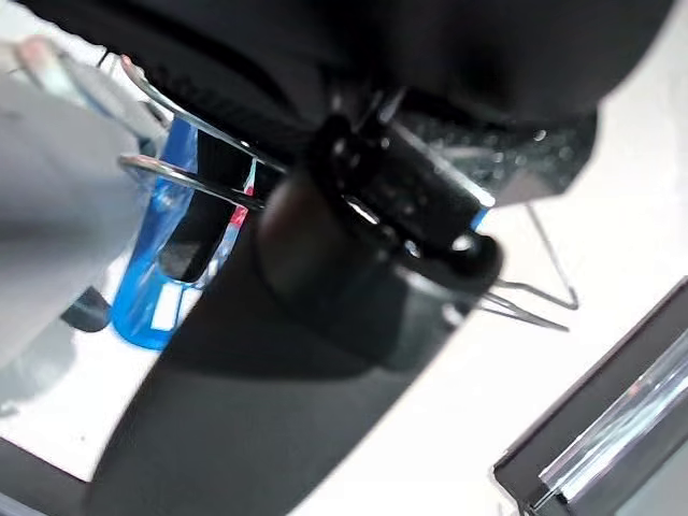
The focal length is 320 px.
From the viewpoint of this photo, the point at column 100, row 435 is 51.2 cm away.
